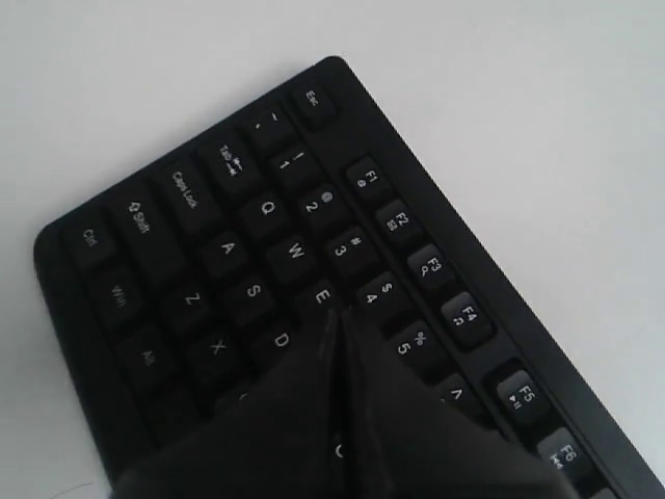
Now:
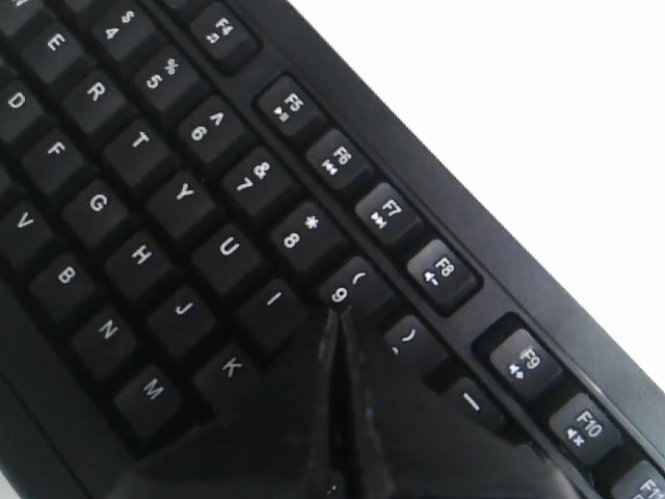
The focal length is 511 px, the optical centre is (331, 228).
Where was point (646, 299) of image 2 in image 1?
out of view
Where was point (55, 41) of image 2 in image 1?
[322, 295]
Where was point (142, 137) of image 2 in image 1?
hidden
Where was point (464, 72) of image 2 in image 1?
[652, 366]
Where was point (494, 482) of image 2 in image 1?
on the gripper
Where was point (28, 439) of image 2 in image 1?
out of view
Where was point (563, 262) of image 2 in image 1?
out of view
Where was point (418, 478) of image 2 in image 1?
on the gripper
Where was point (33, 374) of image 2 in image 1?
out of view
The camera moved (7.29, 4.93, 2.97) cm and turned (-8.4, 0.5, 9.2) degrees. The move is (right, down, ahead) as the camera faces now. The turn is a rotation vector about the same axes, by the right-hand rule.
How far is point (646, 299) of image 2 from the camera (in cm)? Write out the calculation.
Same point in image 1: out of view, so can't triangulate
Depth ≈ 14.2 cm
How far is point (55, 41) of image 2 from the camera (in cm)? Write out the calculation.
Same point in image 1: (322, 295)
Lens distortion: small
Corrected for the turn = (322, 295) rotated by (8.4, -0.5, -9.2) degrees = (322, 221)
Disparity in x = 322 - 55 = 267 px
Pixels from centre = 322 - 331 = -9 px
Depth = (focal length × move right - pixels from centre × move ahead) / disparity = (511 × 7.29 - (-9) × 2.97) / 267 = (3725.19 - (-26.73)) / 267 = 3751.92 / 267 = 14.1 cm
